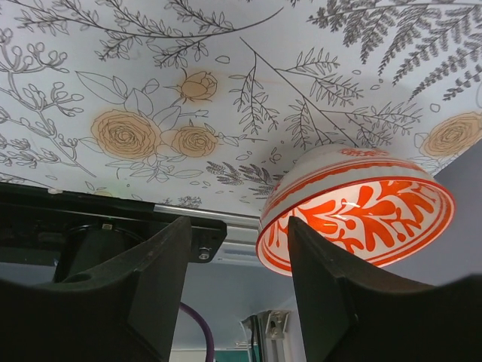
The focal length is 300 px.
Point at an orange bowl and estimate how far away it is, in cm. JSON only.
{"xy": [354, 212], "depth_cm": 22.6}
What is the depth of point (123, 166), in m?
0.199
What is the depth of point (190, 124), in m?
0.176
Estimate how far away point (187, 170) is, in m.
0.207
